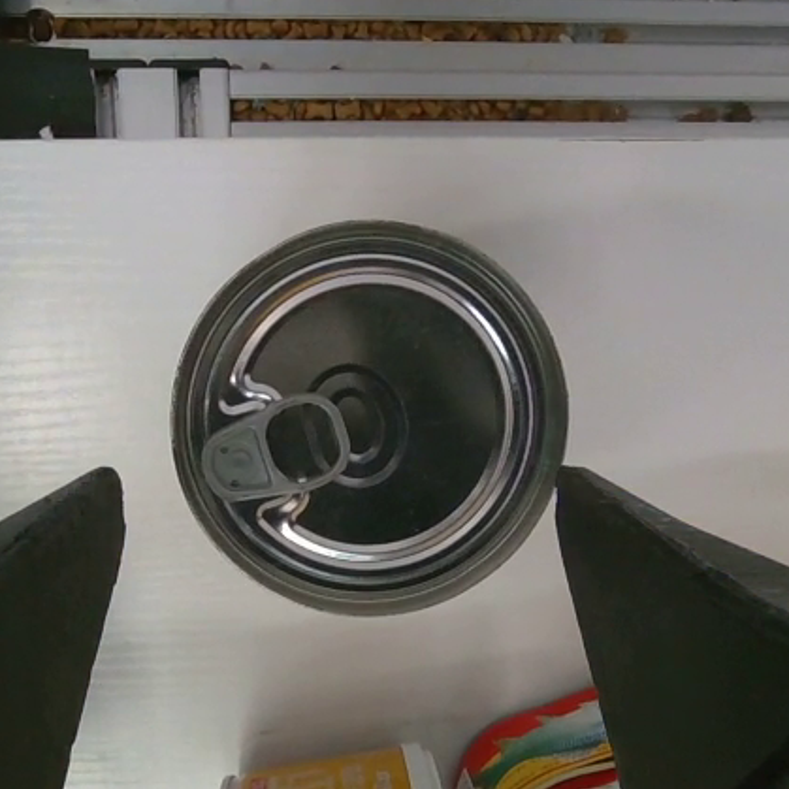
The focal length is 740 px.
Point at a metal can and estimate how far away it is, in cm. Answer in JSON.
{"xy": [370, 407], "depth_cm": 16.2}
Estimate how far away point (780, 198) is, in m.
0.28
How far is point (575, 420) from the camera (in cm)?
27.8
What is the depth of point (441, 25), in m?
0.31
